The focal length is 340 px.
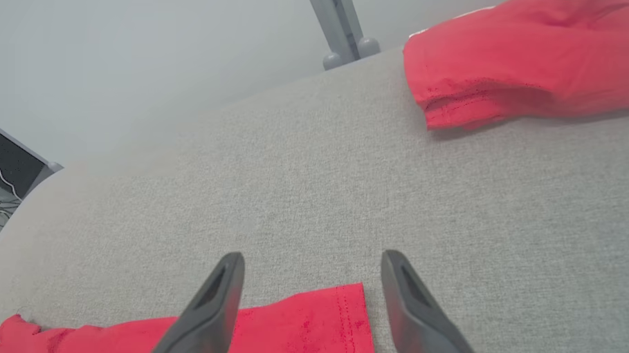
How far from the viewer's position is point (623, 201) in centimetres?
19.4

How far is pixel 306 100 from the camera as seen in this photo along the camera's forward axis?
1.333ft

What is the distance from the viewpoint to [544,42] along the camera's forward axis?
0.796 ft

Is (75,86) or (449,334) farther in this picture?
(75,86)

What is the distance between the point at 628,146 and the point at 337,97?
24.7cm

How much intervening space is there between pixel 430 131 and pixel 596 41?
0.114 m

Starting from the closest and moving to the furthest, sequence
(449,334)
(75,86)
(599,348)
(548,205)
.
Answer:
1. (449,334)
2. (599,348)
3. (548,205)
4. (75,86)

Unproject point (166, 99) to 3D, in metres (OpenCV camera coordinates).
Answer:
(-0.342, -0.176, 0.814)

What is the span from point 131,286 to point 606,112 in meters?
0.414

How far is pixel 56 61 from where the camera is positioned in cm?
76.6

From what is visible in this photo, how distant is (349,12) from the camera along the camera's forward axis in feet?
2.118

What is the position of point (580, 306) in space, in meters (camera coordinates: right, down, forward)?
(0.140, 0.068, 0.170)

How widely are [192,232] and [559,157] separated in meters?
0.307

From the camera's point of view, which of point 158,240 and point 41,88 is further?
point 41,88

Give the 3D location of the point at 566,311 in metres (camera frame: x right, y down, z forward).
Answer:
(0.133, 0.071, 0.170)

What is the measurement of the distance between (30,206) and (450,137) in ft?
2.236

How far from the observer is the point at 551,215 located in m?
0.205

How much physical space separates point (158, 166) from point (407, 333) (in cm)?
43.8

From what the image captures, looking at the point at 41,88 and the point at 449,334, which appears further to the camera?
the point at 41,88

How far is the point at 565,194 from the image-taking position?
21.0 cm

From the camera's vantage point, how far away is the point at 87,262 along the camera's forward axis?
380 mm

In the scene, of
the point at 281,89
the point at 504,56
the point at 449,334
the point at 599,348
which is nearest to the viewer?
the point at 449,334

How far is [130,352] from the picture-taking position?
0.252m
